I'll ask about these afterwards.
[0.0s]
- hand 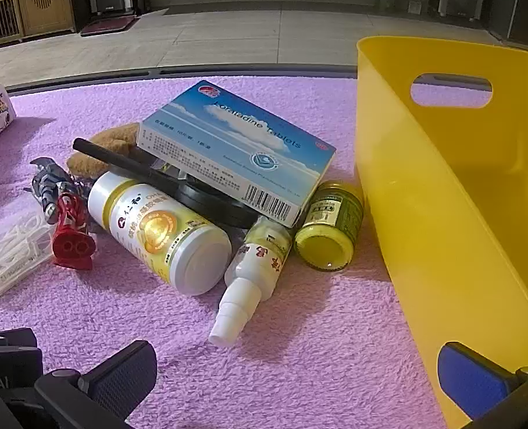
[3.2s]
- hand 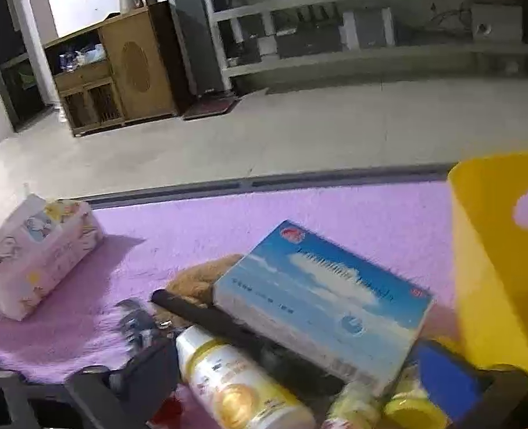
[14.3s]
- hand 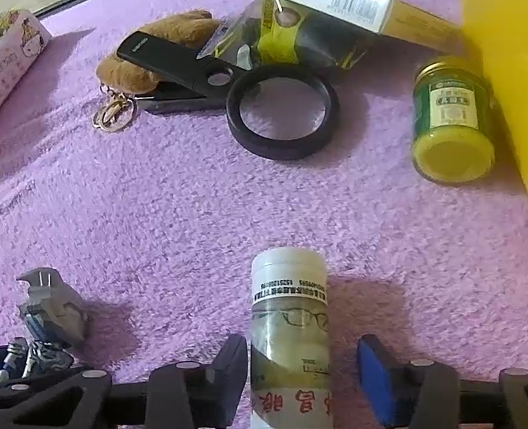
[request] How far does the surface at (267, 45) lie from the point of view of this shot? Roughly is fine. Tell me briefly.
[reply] About 23 cm from the camera.
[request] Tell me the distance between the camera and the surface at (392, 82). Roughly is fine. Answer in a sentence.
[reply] The surface at (392, 82) sits about 23 cm away.
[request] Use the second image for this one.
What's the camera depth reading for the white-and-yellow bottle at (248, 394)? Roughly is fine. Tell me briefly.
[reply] 23 cm, roughly.
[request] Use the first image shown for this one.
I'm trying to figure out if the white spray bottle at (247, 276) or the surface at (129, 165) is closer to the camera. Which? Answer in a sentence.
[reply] The white spray bottle at (247, 276) sits closer.
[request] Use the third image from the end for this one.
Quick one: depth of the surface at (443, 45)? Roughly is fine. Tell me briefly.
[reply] Roughly 30 cm from the viewpoint.
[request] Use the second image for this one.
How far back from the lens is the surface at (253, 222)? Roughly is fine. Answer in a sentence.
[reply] I'd estimate 47 cm.
